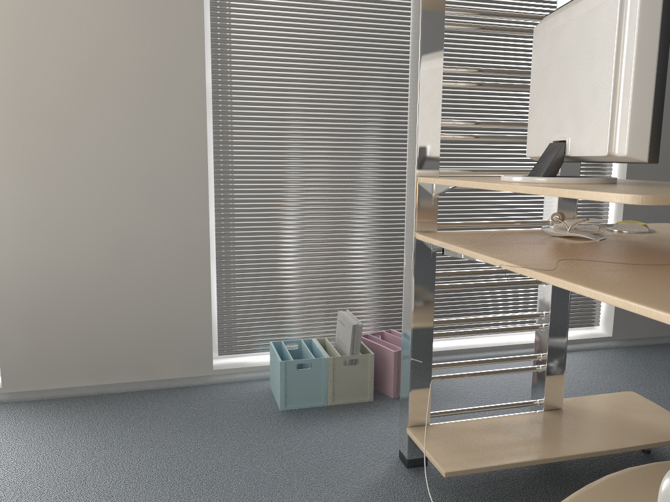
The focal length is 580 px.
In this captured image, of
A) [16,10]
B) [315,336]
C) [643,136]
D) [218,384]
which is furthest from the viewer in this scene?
[315,336]

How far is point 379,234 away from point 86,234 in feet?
4.01

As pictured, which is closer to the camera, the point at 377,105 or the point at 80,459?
the point at 80,459

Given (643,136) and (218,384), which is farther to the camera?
(218,384)

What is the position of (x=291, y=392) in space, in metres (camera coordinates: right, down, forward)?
(-0.16, 0.53, 2.18)

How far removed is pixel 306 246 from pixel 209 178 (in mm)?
505

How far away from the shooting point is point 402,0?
8.15ft

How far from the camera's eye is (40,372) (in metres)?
2.27

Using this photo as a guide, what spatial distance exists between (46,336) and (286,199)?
1.09 m

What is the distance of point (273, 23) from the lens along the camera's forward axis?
2.36 metres

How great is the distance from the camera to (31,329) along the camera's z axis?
2235 mm

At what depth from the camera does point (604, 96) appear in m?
1.11

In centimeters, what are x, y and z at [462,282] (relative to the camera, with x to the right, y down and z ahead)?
(61, 15, 277)

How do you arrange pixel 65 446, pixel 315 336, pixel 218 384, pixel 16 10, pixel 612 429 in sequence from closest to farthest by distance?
pixel 612 429 → pixel 65 446 → pixel 16 10 → pixel 218 384 → pixel 315 336

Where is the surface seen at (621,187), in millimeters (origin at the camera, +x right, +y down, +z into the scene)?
(512, -113, 1036)

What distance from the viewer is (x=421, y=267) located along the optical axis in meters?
1.68

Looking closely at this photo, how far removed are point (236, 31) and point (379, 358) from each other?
56.6 inches

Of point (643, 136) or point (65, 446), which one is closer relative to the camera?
point (643, 136)

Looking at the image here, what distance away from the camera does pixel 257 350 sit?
101 inches

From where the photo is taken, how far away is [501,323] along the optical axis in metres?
2.86

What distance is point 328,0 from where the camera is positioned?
7.90 feet

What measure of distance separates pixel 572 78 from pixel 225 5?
1542 millimetres

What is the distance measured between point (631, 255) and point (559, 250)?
0.15m
